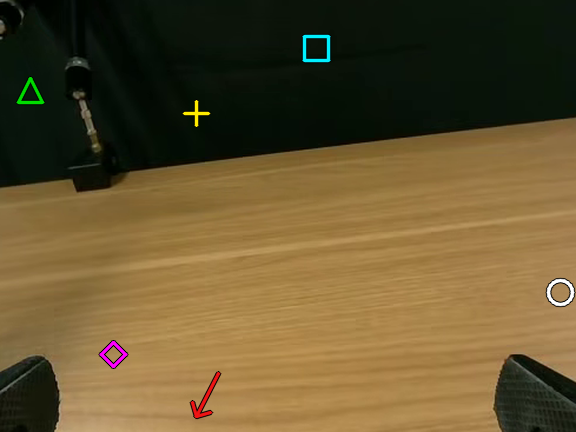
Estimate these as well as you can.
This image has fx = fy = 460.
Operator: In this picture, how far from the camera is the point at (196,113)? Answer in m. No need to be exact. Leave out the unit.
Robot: 0.70
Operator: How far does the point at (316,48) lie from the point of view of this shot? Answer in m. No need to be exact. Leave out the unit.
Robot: 0.66
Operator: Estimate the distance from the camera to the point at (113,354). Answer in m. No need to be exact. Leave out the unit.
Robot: 0.33
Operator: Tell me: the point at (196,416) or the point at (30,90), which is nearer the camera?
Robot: point at (196,416)
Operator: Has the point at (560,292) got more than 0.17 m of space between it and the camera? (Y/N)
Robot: Y
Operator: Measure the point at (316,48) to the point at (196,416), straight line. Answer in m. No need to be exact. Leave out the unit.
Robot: 0.54
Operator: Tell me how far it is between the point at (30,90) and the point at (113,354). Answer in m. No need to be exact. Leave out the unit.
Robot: 0.51
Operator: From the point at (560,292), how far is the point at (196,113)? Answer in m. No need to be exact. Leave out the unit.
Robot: 0.54
